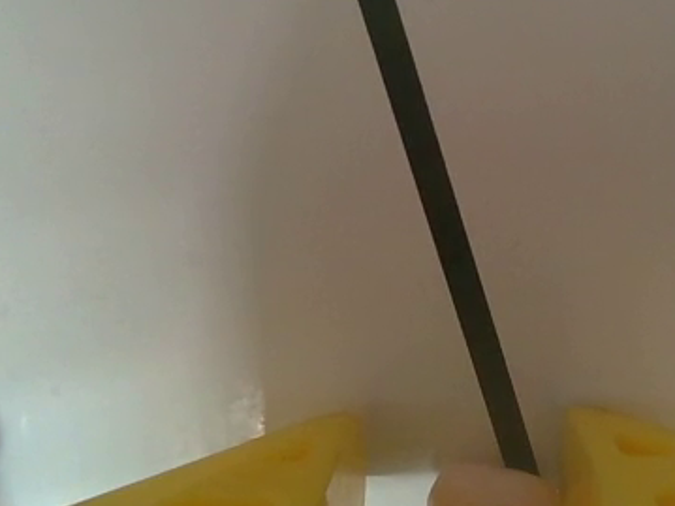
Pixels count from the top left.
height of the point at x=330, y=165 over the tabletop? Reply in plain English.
It's 0.000 m up.
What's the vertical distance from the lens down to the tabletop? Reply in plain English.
The camera is at 0.081 m.
